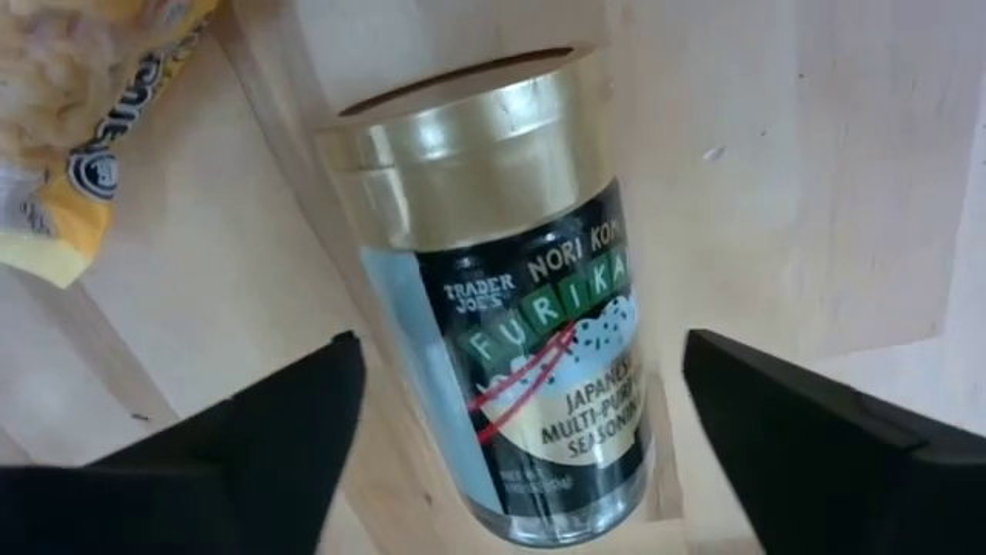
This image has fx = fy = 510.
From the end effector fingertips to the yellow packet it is 126 millimeters.
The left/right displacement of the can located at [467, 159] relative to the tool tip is 14 millimeters left.
